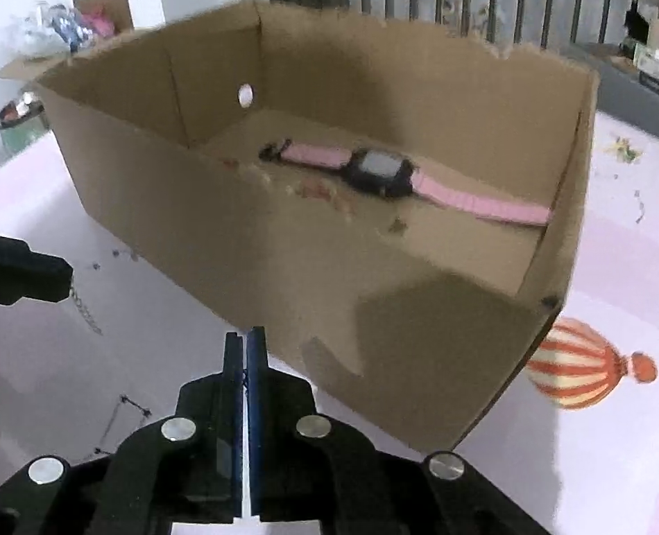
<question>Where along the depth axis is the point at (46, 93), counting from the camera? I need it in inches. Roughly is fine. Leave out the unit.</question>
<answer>7</answer>
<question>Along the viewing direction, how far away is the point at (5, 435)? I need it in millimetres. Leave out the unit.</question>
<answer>163</answer>
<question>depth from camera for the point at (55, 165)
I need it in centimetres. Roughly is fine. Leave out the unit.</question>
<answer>34</answer>
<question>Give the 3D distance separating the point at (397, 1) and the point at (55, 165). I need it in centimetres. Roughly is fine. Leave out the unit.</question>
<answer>217</answer>
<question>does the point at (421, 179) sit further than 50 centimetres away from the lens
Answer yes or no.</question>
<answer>no</answer>
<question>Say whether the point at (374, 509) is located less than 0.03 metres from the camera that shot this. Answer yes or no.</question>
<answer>no</answer>
